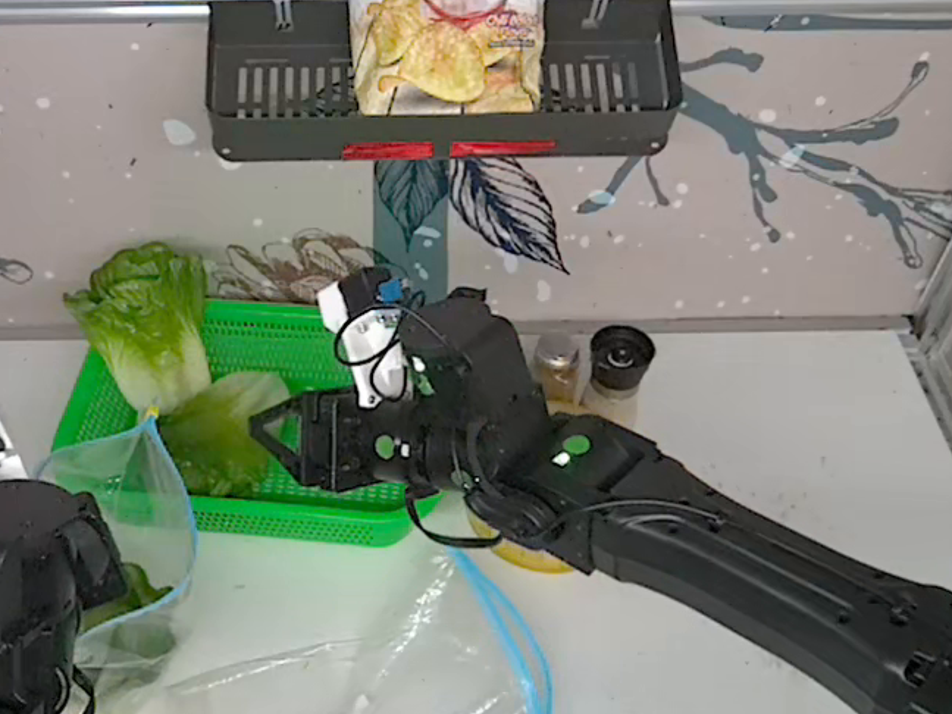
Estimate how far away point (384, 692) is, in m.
0.917
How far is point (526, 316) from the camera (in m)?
1.267
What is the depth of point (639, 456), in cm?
60.7
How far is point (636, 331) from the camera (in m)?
1.060
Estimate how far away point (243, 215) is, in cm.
117.8
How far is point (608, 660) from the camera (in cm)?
98.6
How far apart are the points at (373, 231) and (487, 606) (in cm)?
48.6
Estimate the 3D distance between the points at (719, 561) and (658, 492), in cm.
5.4
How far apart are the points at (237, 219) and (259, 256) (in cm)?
5.6
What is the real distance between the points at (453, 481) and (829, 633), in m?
0.242
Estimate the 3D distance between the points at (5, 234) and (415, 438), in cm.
71.6
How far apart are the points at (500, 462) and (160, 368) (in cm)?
52.1
